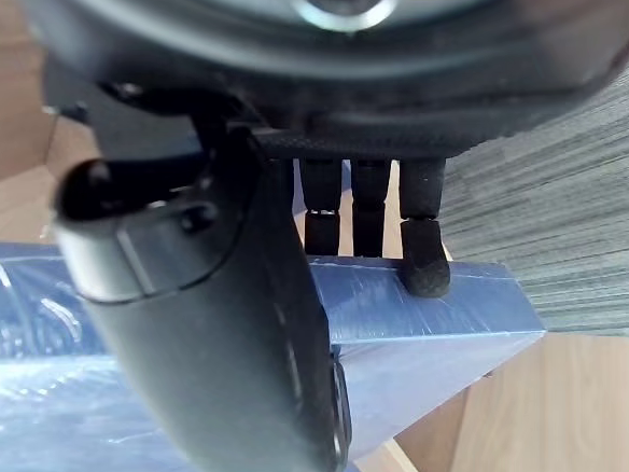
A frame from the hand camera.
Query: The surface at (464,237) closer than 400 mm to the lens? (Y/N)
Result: N
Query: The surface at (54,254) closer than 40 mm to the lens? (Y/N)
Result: N
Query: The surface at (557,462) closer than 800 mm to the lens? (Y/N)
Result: Y
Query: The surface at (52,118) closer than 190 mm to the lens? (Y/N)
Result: N
